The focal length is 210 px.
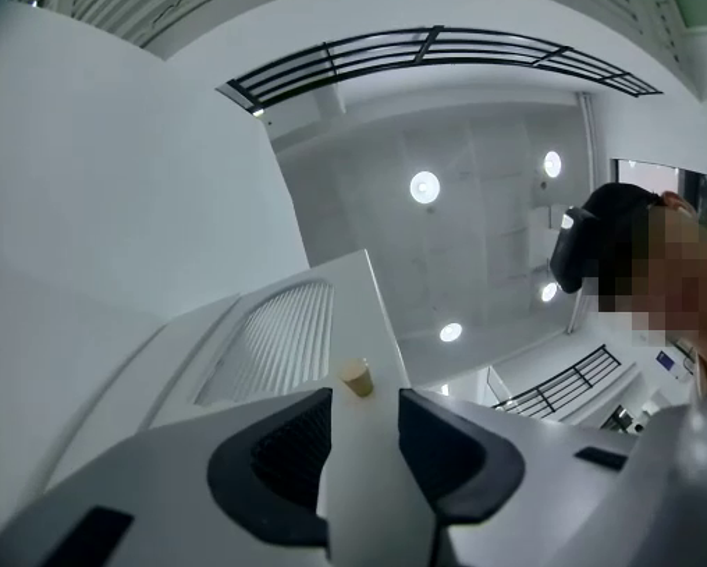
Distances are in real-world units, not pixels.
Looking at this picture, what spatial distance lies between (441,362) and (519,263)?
11.730 ft

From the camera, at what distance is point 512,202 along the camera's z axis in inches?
156.30

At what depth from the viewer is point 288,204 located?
6.382 feet

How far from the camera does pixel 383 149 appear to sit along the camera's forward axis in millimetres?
3747

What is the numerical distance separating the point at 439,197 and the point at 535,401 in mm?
5546

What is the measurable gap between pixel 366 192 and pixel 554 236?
4547 mm

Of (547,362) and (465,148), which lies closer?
(465,148)

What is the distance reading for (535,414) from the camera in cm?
357.1

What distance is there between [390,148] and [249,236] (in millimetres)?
3806

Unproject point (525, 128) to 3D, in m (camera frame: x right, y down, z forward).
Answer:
(3.741, -3.481, 3.212)

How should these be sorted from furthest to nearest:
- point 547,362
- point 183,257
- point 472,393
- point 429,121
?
point 472,393, point 547,362, point 429,121, point 183,257

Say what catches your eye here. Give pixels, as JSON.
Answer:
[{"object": "finely ribbed translucent panel", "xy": [265, 346]}, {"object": "cabinet door", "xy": [368, 305]}]

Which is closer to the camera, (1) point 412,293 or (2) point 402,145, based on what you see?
(2) point 402,145

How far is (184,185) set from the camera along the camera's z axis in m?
0.639

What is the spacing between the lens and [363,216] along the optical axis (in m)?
4.381

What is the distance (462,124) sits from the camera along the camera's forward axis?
3360mm

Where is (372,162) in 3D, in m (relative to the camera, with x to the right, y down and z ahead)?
(0.354, -2.422, 3.873)

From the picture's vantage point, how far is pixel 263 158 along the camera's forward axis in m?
1.566
